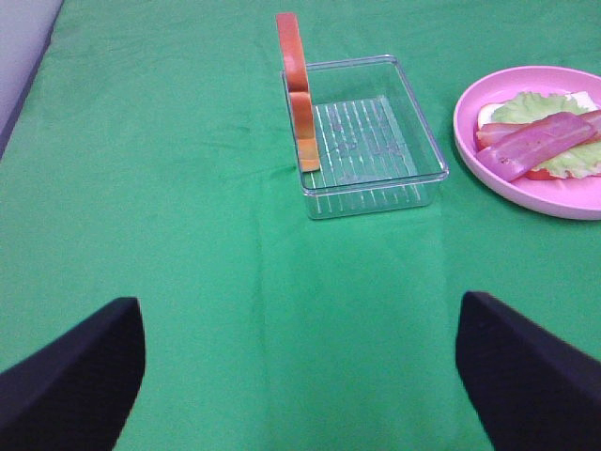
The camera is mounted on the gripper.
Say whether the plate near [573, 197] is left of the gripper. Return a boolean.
False

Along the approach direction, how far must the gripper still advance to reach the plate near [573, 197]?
31.0 cm

